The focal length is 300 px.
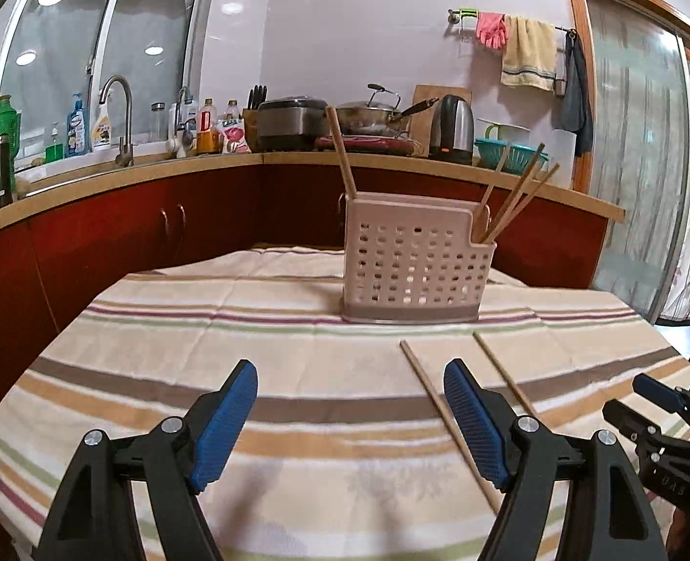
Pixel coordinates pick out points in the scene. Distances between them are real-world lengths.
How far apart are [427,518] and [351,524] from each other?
49 millimetres

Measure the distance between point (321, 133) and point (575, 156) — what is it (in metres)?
1.061

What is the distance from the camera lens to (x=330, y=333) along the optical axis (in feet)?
1.091

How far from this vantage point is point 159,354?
27.2 cm

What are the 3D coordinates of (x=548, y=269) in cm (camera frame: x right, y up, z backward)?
(53.8, 3.1, -66.1)

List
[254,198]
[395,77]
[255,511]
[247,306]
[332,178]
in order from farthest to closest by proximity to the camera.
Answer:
[395,77] → [254,198] → [332,178] → [247,306] → [255,511]

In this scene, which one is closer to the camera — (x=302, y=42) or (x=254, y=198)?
(x=254, y=198)

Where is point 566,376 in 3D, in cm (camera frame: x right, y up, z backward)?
(24.9, -10.7, -25.6)

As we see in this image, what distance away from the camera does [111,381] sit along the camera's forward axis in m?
0.223

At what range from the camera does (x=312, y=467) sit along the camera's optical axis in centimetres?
18.0

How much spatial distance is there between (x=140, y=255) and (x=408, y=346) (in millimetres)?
681

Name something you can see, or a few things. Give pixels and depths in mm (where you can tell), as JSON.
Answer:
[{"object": "striped tablecloth", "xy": [279, 353], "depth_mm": 296}, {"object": "kettle", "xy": [451, 129], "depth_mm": 783}, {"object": "glass door", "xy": [643, 168]}, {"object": "pale perforated utensil holder", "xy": [412, 265], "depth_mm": 328}, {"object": "sink tap", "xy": [129, 119], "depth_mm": 795}, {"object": "wooden counter", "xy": [158, 178], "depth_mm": 623}]

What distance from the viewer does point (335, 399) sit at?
0.243 metres

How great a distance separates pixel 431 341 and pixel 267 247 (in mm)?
454

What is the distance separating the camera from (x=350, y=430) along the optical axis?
214mm

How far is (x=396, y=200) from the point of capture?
0.347 metres

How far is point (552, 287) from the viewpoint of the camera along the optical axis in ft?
2.191

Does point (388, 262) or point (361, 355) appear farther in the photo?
point (388, 262)
